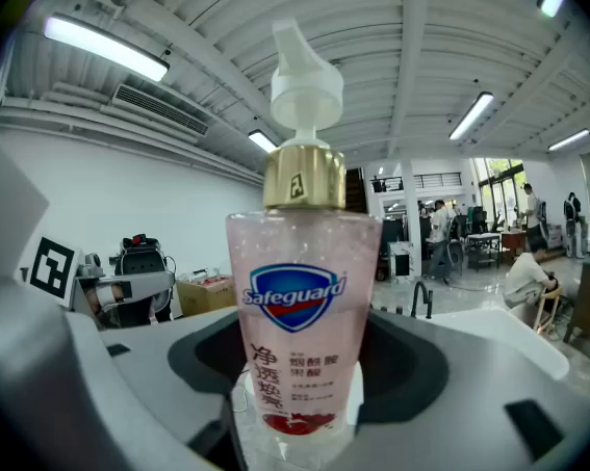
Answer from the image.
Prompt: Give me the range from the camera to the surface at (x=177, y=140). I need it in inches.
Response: 67

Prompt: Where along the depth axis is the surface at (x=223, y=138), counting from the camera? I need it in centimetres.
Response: 227

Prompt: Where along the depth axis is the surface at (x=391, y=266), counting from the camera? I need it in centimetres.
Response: 272

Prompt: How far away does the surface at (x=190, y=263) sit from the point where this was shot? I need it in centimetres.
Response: 232

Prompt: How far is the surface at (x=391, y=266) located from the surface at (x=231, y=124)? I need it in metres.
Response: 3.70

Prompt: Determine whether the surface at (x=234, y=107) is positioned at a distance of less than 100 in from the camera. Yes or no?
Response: yes

